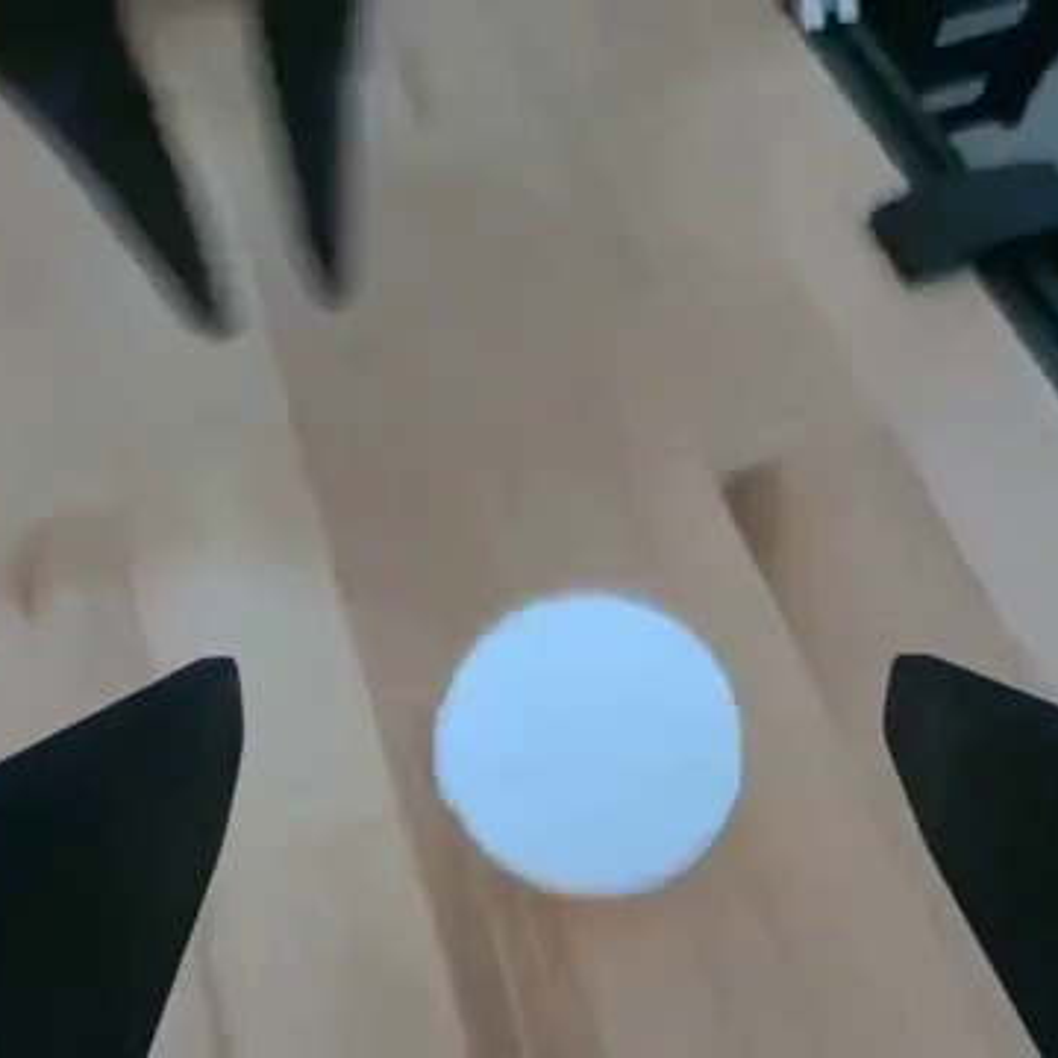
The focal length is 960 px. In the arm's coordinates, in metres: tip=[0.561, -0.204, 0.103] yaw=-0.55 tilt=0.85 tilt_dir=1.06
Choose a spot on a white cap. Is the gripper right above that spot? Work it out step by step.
White cap: pixel (586, 745)
Where the gripper would land: (565, 773)
Gap right in the image ≈ 0.003 m
Gap up in the image ≈ 0.004 m
Image right, in the arm's axes = (cos(yaw), sin(yaw)) = (cos(-0.55), sin(-0.55)) = (0.853, -0.523)
Image up, in the arm's axes = (-sin(yaw), cos(yaw)) = (0.523, 0.853)
Move = gap right × image right + gap up × image up = 0.003 × (0.853, -0.523) + 0.004 × (0.523, 0.853) = (0.005, 0.002) m
Target = tip + move = (0.561, -0.204) + (0.005, 0.002) = (0.566, -0.202) m
Length of the move = √(0.005² + 0.002²) = 0.005 m
Lined up (within 0.02 m)? 0.005 < 0.02, so yes
